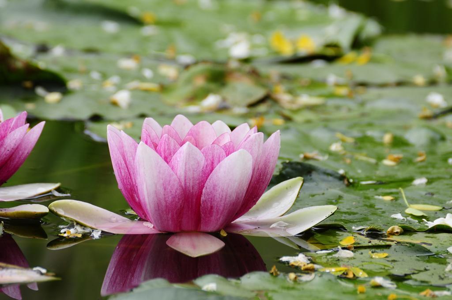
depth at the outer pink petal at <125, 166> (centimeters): 35
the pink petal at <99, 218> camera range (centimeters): 36
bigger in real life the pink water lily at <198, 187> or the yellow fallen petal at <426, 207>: pink water lily
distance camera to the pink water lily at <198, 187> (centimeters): 34
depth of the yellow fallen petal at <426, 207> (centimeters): 39
